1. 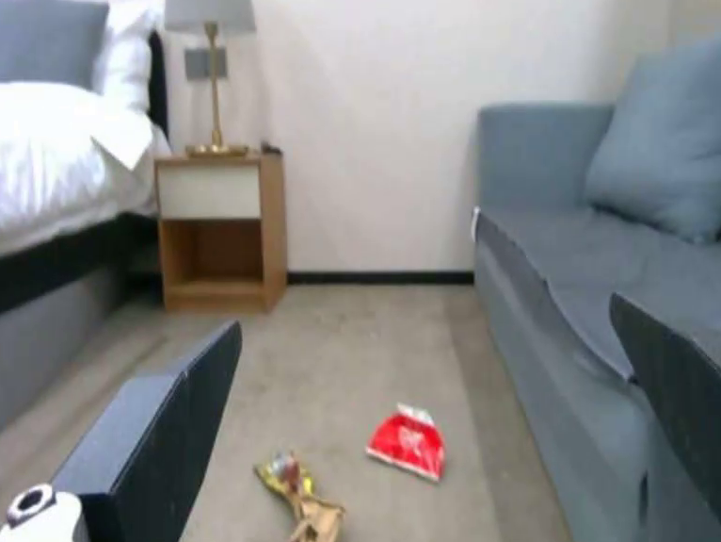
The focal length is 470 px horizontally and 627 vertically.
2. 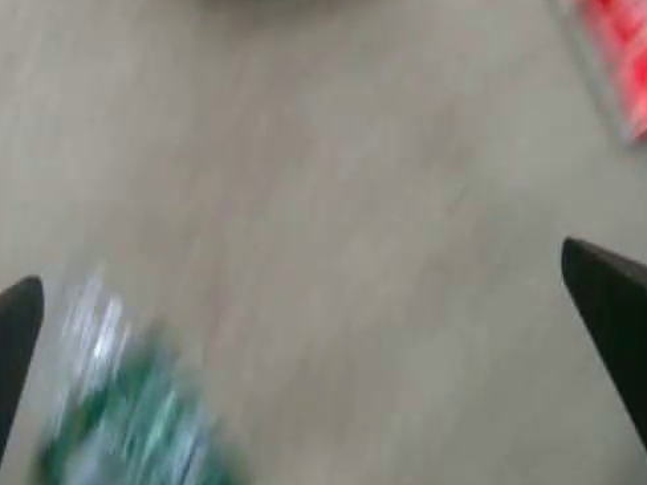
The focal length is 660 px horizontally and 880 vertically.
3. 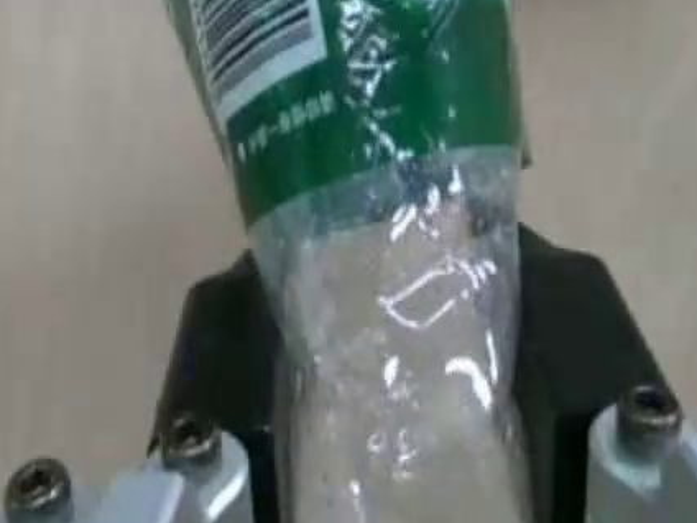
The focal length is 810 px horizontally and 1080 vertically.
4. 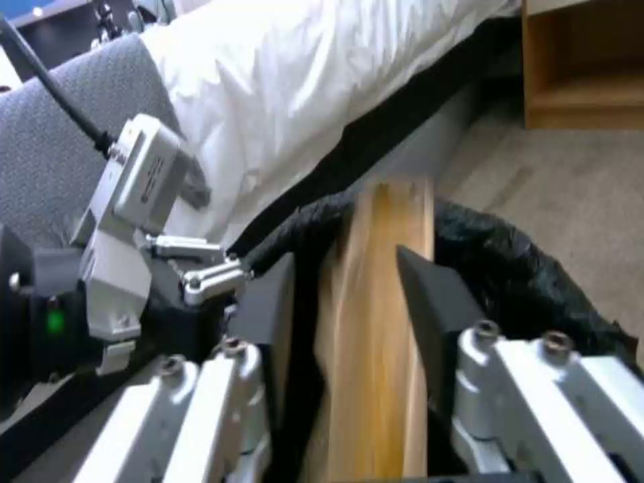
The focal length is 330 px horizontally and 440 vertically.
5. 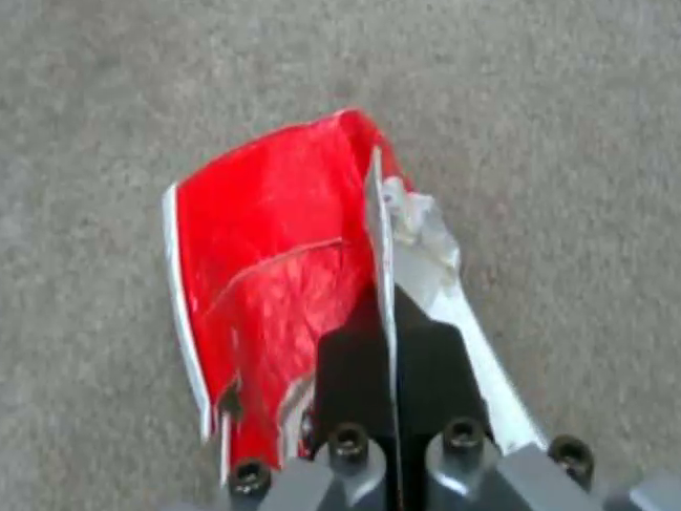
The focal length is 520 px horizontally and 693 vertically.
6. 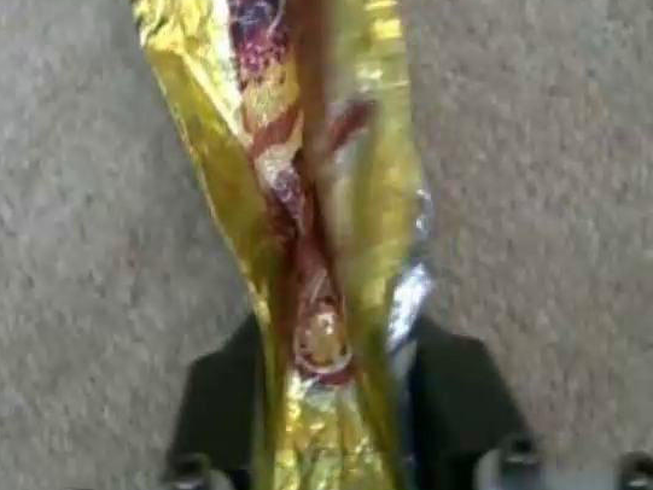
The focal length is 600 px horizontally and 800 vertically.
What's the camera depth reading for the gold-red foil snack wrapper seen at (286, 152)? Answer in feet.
I'd estimate 0.4 ft.

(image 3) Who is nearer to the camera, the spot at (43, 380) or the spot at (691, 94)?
The spot at (43, 380), it seems.

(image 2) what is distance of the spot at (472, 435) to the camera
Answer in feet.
Looks like 1.2 ft.

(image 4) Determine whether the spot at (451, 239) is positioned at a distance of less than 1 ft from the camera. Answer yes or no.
yes

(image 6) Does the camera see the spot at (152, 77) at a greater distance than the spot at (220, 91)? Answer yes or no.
yes

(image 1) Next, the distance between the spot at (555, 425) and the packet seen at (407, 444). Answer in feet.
1.0 ft

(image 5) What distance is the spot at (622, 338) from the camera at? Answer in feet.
It's roughly 0.6 ft from the lens.

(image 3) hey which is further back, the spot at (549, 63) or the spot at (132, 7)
The spot at (549, 63), by depth.

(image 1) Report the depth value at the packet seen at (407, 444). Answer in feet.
Approximately 3.1 ft.

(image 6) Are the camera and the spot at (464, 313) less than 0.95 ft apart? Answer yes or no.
yes

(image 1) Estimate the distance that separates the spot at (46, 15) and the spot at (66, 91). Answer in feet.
It comes to 1.1 ft.

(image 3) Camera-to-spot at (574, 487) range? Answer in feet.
About 0.3 ft from the camera.

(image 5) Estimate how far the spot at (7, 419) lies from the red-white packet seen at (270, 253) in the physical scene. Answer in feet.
Best guess: 0.3 ft.

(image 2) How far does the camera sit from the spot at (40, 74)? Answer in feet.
1.1 ft or so.

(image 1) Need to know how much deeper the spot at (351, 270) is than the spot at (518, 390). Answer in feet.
3.2 ft.

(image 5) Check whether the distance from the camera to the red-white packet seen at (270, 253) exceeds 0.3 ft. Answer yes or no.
yes

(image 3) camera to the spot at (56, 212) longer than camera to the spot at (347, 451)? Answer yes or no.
yes

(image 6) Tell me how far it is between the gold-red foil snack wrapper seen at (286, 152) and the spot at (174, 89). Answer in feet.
~0.1 ft

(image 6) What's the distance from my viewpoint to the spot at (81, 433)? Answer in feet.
It's 0.4 ft away.

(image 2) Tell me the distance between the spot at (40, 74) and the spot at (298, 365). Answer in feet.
Best guess: 0.6 ft.

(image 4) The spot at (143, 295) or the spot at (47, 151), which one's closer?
The spot at (143, 295), I think.

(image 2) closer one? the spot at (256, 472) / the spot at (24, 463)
The spot at (24, 463), I think.

